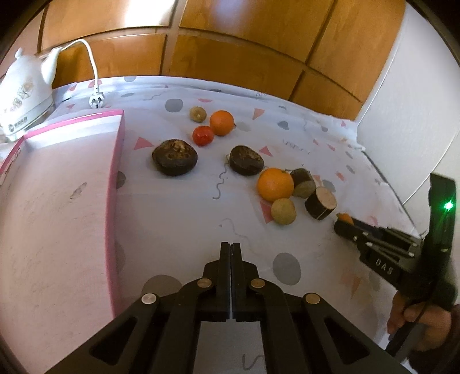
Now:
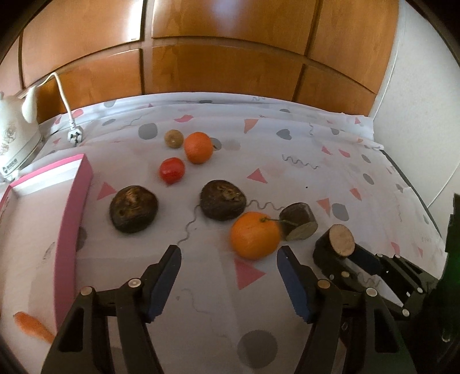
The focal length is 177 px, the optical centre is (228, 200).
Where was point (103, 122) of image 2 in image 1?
[121, 94]
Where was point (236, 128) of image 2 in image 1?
[246, 114]
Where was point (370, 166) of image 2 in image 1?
[352, 160]
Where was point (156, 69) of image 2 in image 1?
[176, 55]
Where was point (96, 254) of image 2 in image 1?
[139, 191]
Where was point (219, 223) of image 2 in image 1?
[243, 176]
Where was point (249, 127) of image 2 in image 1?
[257, 115]
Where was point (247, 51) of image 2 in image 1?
[257, 53]
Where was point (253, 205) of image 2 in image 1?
hidden
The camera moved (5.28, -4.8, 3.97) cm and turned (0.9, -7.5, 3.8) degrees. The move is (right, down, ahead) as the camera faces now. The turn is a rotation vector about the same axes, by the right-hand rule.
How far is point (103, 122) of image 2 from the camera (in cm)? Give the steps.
Same point in image 1: (121, 94)
Lens distortion: too large to triangulate
Depth by eye ~ 26.9 cm
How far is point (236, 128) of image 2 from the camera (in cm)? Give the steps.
Same point in image 1: (246, 114)
Lens distortion: too large to triangulate
Depth by eye ~ 26.6 cm
